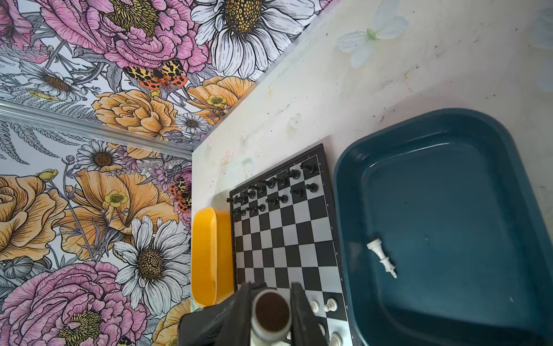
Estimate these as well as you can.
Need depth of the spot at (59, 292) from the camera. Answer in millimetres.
About 564 mm.
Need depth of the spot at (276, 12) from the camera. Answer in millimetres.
About 429 mm.
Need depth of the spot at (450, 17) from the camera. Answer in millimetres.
About 254 mm.
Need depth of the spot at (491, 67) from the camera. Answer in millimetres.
About 221 mm.
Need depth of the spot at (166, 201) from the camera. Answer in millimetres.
About 822 mm.
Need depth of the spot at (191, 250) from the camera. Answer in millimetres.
About 600 mm.
